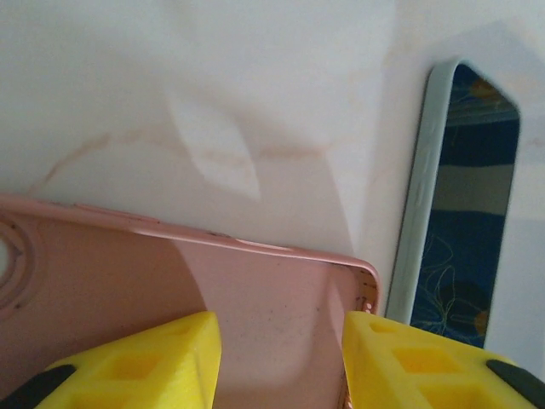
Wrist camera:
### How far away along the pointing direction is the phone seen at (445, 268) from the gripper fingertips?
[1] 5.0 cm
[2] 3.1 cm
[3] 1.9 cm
[1]

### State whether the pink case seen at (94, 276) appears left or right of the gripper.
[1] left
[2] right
[1]

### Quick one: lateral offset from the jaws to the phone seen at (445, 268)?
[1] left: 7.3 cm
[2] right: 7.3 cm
[2]

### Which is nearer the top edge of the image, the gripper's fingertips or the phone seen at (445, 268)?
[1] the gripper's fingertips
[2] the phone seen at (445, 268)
[2]

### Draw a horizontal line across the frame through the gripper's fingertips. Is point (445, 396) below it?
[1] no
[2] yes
[2]

